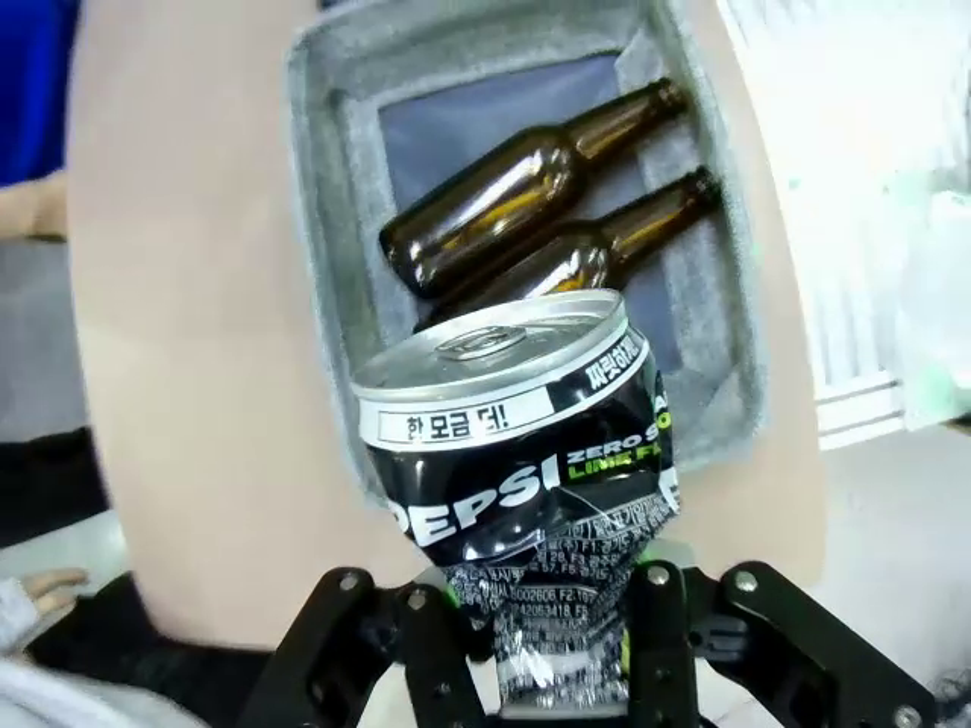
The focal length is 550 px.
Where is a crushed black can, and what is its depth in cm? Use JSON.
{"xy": [518, 420], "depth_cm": 9.7}
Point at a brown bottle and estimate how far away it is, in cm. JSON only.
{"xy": [477, 216], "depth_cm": 28.8}
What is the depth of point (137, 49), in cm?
38.1
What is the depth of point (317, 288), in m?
0.28
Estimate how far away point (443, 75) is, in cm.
32.5
